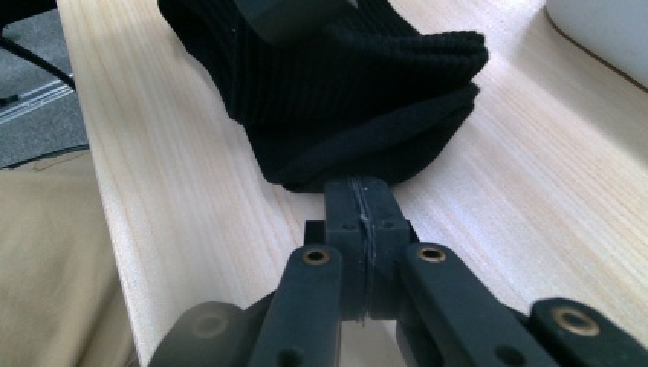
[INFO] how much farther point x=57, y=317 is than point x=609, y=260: 0.11 metres.
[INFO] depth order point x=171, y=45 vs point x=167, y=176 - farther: Point x=171, y=45.
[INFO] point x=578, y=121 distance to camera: 0.13 metres.
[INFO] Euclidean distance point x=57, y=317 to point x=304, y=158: 0.22 metres.
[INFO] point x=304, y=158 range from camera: 0.10 metres.
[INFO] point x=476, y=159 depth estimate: 0.12 metres.
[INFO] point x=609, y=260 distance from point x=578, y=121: 0.05 metres.
